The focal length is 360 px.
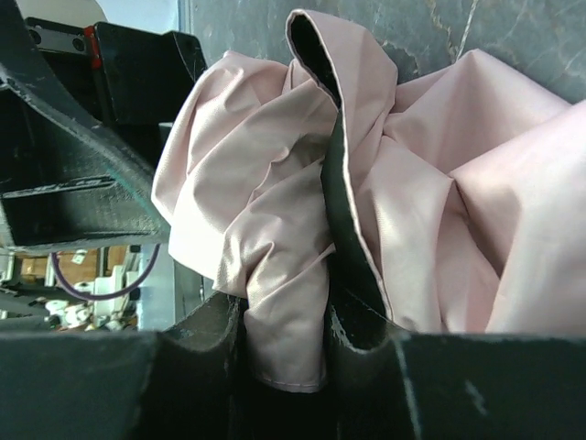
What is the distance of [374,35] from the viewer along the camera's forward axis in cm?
13.6

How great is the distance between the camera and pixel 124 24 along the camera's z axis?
1.879 ft

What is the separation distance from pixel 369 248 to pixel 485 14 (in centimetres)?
7.3

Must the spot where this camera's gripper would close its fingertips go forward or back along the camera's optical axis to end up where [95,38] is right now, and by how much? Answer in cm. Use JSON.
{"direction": "forward", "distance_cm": 2.9}

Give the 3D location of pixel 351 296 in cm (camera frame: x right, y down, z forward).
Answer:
(1.6, 2.1, 9.9)

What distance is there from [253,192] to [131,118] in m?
0.13

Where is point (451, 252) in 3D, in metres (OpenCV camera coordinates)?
(0.036, 0.007, 0.079)

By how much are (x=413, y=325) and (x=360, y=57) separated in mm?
71

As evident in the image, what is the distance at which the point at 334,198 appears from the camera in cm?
8.9

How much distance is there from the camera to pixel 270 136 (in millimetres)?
93

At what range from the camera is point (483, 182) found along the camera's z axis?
75 mm

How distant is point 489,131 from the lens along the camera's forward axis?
0.294 ft

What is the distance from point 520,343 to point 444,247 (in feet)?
0.16

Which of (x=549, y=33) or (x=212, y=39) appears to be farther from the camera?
(x=212, y=39)

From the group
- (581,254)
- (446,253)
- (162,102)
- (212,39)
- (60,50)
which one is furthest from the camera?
(212,39)

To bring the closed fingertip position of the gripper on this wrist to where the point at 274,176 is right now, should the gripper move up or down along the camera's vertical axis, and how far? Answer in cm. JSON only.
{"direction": "up", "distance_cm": 2.9}

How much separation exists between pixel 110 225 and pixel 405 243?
11.0cm

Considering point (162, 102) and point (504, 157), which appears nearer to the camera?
point (504, 157)

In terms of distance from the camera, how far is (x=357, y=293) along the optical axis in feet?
0.33

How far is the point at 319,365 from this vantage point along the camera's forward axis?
8.7 centimetres

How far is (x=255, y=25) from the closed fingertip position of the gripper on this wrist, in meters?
0.18

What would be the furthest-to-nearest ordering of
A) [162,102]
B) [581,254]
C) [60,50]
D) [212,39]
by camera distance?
[212,39] → [162,102] → [60,50] → [581,254]

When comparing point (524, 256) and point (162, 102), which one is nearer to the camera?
point (524, 256)

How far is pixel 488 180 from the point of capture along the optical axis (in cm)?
7.4

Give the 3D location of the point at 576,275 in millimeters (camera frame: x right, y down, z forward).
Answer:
(49, 9, 61)

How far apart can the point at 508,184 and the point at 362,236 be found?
3.1cm

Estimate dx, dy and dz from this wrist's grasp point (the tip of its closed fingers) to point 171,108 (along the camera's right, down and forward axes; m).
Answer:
(-0.068, -0.083, 0.058)
